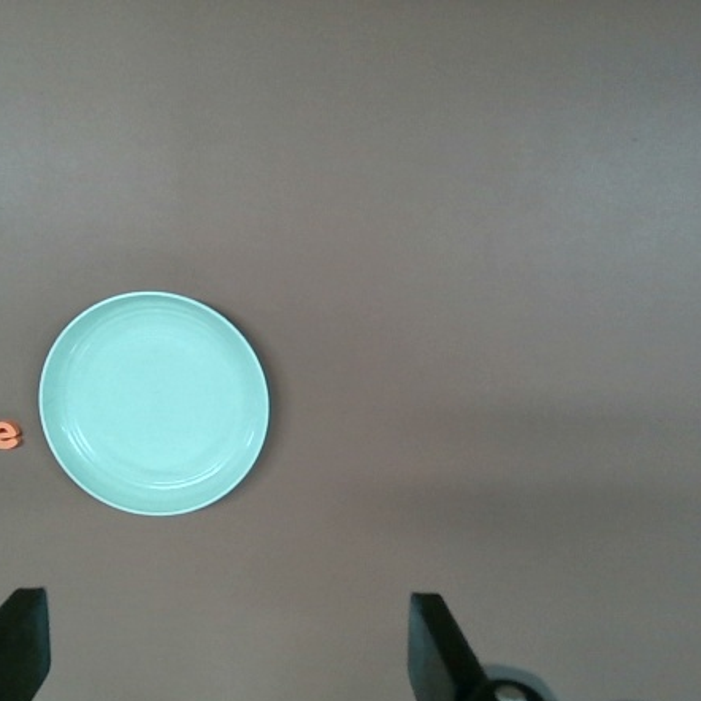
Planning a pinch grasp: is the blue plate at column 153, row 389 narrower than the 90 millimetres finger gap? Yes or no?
No.
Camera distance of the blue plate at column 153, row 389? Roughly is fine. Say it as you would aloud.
Five hundred forty-three millimetres.
